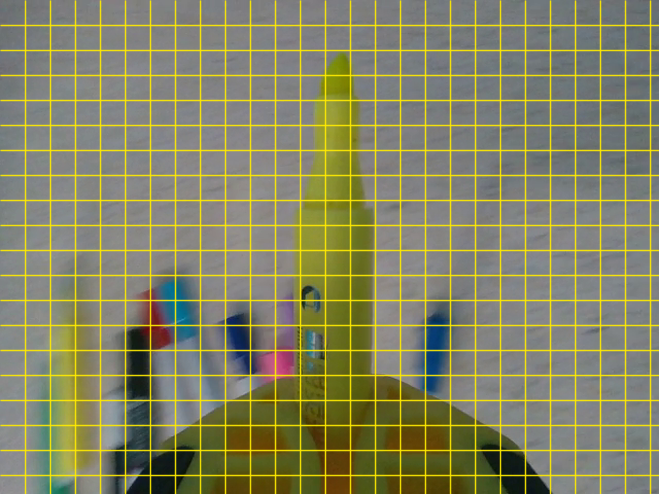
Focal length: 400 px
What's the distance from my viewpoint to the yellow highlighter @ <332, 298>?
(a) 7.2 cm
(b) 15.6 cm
(a) 7.2 cm

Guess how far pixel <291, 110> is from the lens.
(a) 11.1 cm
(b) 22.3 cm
(b) 22.3 cm

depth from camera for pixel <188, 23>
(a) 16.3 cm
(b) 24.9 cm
(b) 24.9 cm

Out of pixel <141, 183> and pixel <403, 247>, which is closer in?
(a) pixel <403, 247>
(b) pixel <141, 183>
(a) pixel <403, 247>

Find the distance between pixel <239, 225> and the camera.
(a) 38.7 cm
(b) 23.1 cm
(b) 23.1 cm

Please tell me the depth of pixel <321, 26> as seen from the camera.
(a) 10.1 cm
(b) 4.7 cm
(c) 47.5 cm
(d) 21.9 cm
(d) 21.9 cm

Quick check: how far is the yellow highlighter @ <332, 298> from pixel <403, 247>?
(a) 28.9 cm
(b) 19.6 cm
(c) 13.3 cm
(c) 13.3 cm

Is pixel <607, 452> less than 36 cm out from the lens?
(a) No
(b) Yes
(b) Yes

